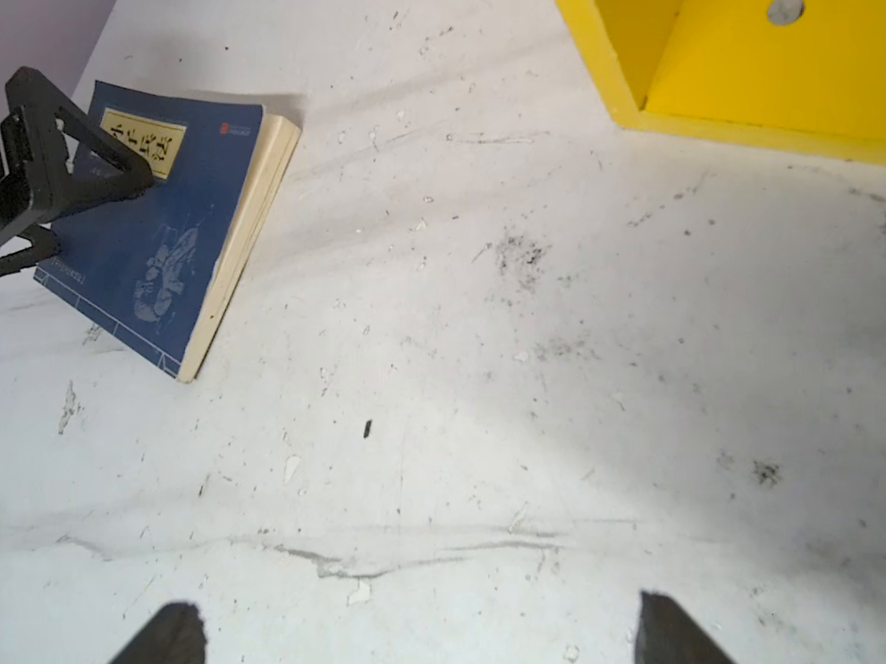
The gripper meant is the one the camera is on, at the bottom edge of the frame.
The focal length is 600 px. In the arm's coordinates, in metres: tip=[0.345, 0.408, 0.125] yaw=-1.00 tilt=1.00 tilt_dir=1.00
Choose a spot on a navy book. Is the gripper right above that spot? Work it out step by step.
Navy book: pixel (154, 255)
Going straight down, the gripper lands at: (598, 596)
Error right in the image: about -0.214 m
Error up in the image: about 0.152 m
Image right, in the arm's axes = (cos(yaw), sin(yaw)) = (cos(-1.00), sin(-1.00)) = (0.540, -0.841)
Image up, in the arm's axes = (-sin(yaw), cos(yaw)) = (0.841, 0.540)
Move = error right * image right + error up * image up = -0.214 * (0.540, -0.841) + 0.152 * (0.841, 0.540) = (0.012, 0.262) m
New position = tip + move = (0.345, 0.408) + (0.012, 0.262) = (0.357, 0.670) m
Distance to move = sqrt(0.012^2 + 0.262^2) = 0.262 m
Lined up (within 0.02 m)? 0.262 >= 0.02, so no
